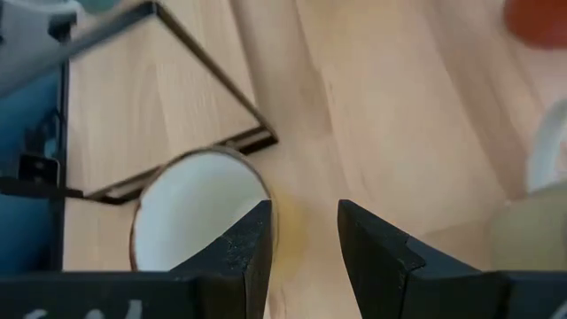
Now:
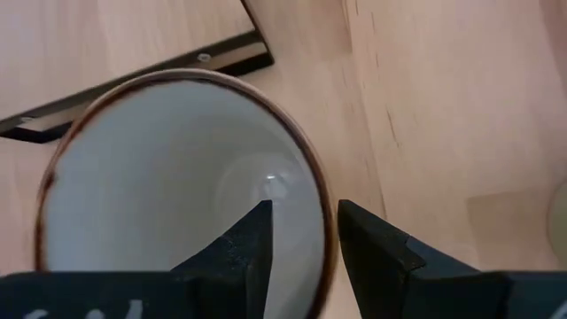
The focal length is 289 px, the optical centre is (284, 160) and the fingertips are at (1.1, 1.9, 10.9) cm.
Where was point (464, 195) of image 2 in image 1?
[423, 230]
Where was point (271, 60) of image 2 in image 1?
[275, 141]
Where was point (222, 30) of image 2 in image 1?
[241, 126]
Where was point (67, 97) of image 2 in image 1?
[141, 172]
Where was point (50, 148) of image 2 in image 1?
[122, 208]
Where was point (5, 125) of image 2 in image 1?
[101, 193]
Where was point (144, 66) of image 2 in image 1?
[192, 149]
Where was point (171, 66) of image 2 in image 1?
[205, 147]
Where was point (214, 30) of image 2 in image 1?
[236, 126]
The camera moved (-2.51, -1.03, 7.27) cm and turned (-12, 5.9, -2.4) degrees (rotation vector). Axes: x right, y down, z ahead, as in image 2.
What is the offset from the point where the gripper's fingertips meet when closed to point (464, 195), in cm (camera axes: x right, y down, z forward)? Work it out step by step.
In image 1: (423, 230)
Lens distortion: small
Corrected for the turn = (423, 230) rotated by (12, -5.9, 2.4) degrees = (383, 171)
Disparity in x = 383 - 464 = -81 px
Pixels from centre = 383 - 284 = 99 px
Depth = (focal length · move right - pixels from centre · move ahead) / disparity = (289 · (-2.51) - 99 · 7.27) / (-81) = (-725.39 - 719.73) / (-81) = -1445.12 / (-81) = 17.8 cm
Right of the camera ≈ 11.3 cm
Down from the camera ≈ 2.2 cm
From the fingertips = (right, down, depth) - fingertips = (11.3, 2.2, 17.8) - (1.1, 1.9, 10.9) = (10.2, 0.3, 6.9) cm
Is that point where the fingertips would close? no
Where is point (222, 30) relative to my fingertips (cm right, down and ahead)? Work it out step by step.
In image 1: (241, 126)
Lens distortion: small
Corrected for the turn = (241, 126) rotated by (12, -5.9, 2.4) degrees = (210, 58)
Disparity in y = 58 - 30 = 28 px
Pixels from centre = 58 - 160 = -102 px
Depth = (focal length · move down - pixels from centre · move ahead) / disparity = (289 · (-1.03) - (-102) · 7.27) / 28 = (-297.67 - (-741.54)) / 28 = 443.87 / 28 = 15.9 cm
Right of the camera = (x - centre x) · depth / focal length = (222 - 284) · 15.9 / 289 = -3.4 cm
Down from the camera = (y - centre y) · depth / focal length = (30 - 160) · 15.9 / 289 = -7.2 cm
From the fingertips = (right, down, depth) - fingertips = (-3.4, -7.2, 15.9) - (1.1, 1.9, 10.9) = (-4.5, -9.1, 5.0) cm
Is that point where the fingertips would close? no
